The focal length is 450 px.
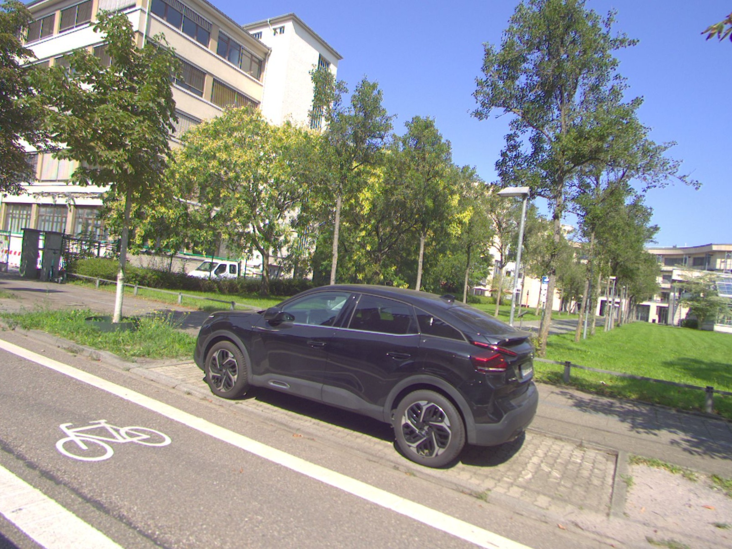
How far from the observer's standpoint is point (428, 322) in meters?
4.36

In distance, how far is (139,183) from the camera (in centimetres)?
830

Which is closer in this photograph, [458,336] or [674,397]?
[458,336]

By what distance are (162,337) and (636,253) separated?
3095 centimetres

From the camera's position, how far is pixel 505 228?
96.0 feet

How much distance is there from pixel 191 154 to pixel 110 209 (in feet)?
16.0

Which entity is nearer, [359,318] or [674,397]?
[359,318]

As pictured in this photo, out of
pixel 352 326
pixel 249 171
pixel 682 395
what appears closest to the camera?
pixel 352 326

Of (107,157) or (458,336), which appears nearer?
(458,336)

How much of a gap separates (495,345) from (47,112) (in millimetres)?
8206

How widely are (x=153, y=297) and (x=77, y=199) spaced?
2501cm

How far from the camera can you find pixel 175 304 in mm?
14333

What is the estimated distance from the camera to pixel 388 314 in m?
4.72

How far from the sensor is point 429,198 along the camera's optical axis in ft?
62.4

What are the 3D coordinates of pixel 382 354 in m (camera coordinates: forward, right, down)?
(4.32, 0.16, 0.74)

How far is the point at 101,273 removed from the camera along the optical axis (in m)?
17.2

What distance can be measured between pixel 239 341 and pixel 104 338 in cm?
371

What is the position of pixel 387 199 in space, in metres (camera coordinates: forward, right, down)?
(19.38, 0.94, -3.08)

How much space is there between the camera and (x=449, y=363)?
13.4 ft

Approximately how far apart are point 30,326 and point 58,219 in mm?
35312

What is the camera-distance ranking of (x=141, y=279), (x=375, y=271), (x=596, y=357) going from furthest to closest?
(x=375, y=271) > (x=141, y=279) > (x=596, y=357)

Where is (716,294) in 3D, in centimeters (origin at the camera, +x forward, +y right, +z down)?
(4380, 3459, 189)

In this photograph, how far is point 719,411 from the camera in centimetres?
717
